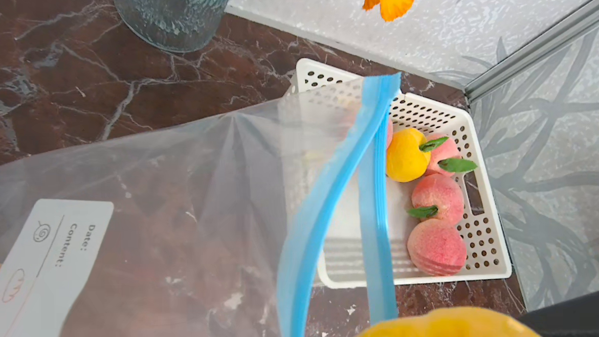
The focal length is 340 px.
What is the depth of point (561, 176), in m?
0.674
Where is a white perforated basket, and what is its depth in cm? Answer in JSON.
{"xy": [436, 118], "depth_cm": 57.7}
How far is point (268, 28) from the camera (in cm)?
52.1
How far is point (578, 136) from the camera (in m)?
0.654
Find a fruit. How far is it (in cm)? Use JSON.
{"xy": [436, 244], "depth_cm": 46.2}
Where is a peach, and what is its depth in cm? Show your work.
Position in the image: (436, 191)
Edge pixels: (413, 190), (464, 203)
Apparent span = √((464 − 413)² + (203 − 190)²) = 53 px
Actual span ≈ 7.7 cm
Depth = focal length × actual span ÷ apparent span = 340 × 7.7 ÷ 53 = 49.4 cm
